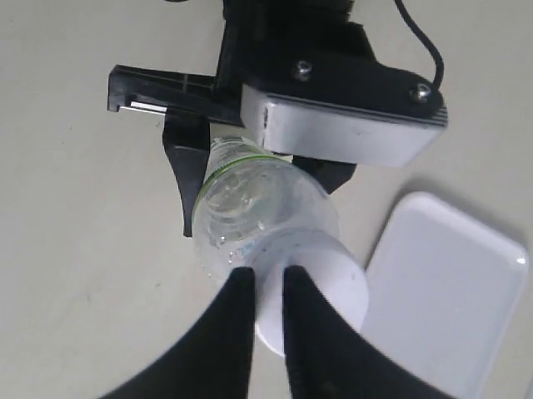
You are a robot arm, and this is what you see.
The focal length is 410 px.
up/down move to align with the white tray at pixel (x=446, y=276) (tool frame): down: 170 mm
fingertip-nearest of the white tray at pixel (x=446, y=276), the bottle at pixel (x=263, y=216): bottle
